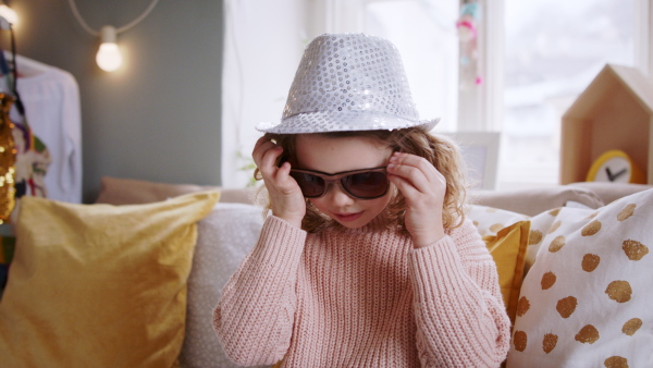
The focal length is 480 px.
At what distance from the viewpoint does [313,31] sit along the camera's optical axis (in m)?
2.49

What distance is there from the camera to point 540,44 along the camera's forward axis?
7.07 feet

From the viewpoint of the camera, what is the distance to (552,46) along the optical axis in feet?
7.02

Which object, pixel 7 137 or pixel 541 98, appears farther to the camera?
pixel 541 98

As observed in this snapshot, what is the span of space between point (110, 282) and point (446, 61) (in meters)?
1.79

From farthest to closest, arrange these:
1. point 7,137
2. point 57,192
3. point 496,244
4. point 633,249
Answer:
1. point 57,192
2. point 7,137
3. point 496,244
4. point 633,249

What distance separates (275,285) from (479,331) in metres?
0.34

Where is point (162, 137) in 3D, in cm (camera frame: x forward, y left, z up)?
(218, 75, 21)

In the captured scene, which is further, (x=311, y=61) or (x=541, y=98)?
(x=541, y=98)

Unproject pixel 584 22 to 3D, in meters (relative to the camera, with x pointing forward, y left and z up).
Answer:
(2.05, -1.11, 0.69)

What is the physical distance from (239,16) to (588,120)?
4.86 feet

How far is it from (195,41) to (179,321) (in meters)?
1.27

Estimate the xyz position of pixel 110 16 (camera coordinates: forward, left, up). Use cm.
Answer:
(222, 101, 78)

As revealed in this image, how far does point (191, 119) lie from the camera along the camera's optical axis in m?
2.11

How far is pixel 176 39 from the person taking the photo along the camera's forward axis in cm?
212

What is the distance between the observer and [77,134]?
2119 millimetres

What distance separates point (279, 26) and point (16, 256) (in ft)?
5.03

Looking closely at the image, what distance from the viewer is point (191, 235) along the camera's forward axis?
54.9 inches

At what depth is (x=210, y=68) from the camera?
206 centimetres

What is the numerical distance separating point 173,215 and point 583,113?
1.37 m

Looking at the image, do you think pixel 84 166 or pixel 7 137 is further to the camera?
pixel 84 166

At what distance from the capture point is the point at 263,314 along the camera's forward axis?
830 millimetres

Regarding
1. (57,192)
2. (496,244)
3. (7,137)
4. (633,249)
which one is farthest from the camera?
(57,192)
